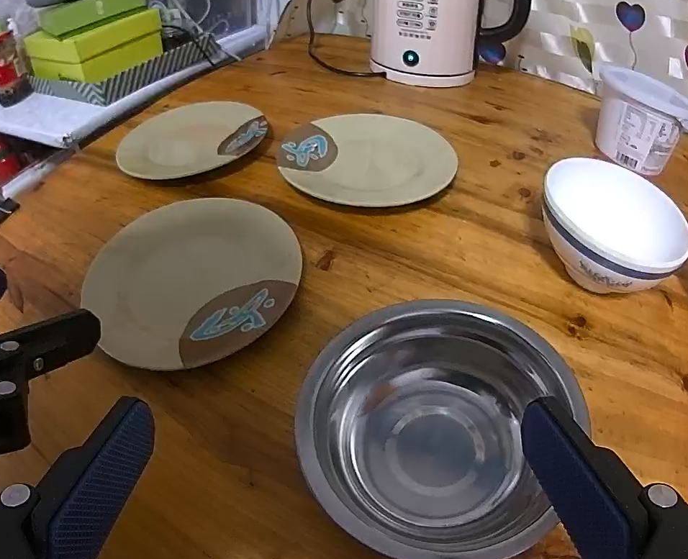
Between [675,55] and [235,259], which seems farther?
[675,55]

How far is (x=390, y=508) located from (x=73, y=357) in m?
0.150

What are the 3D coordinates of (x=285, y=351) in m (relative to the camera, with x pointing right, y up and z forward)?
(-0.033, -0.041, 0.248)

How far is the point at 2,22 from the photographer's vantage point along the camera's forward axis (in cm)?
62.9

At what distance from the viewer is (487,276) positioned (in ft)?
0.943

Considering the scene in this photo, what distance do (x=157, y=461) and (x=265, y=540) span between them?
0.069m

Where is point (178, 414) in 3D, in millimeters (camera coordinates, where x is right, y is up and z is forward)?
(-88, -73, 218)

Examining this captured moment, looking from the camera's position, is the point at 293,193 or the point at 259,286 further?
the point at 293,193

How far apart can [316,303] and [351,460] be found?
0.360ft

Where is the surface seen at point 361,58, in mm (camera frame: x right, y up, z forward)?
(27, 326, 596)

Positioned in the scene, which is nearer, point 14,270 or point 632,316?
point 632,316

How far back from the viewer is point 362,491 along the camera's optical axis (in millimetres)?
180

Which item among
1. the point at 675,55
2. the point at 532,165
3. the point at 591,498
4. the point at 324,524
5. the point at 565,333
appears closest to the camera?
the point at 591,498

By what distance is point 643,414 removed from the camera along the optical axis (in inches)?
8.24

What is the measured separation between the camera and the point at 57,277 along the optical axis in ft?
0.944

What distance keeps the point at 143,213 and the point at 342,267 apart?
0.584 feet

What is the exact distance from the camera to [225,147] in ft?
1.272

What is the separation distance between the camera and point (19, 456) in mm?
189

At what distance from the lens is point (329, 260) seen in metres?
0.299

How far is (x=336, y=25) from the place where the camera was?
2.318ft

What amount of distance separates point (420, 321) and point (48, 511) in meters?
0.183

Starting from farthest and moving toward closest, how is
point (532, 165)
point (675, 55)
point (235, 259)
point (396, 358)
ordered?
point (675, 55) > point (532, 165) > point (235, 259) > point (396, 358)

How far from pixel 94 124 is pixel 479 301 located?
1.725ft
